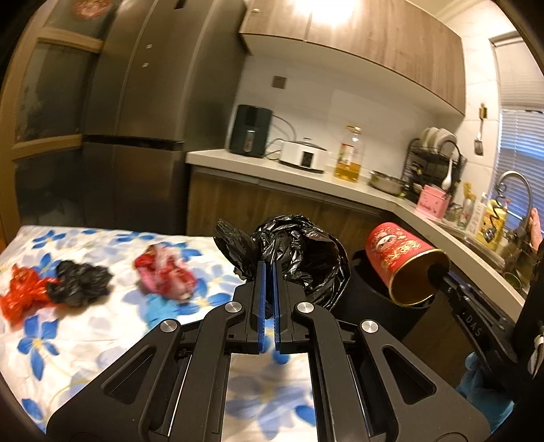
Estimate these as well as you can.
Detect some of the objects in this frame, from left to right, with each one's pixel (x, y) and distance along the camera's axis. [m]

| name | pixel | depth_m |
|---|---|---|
| red plastic bag | [161, 271] | 0.263 |
| gray refrigerator | [166, 75] | 0.629 |
| black air fryer | [250, 133] | 1.076 |
| white slow cooker | [306, 155] | 1.052 |
| cooking oil bottle | [348, 167] | 1.144 |
| black trash bin | [365, 296] | 0.324 |
| metal pot | [384, 183] | 1.145 |
| black dish rack | [422, 167] | 1.150 |
| pink box | [433, 202] | 0.748 |

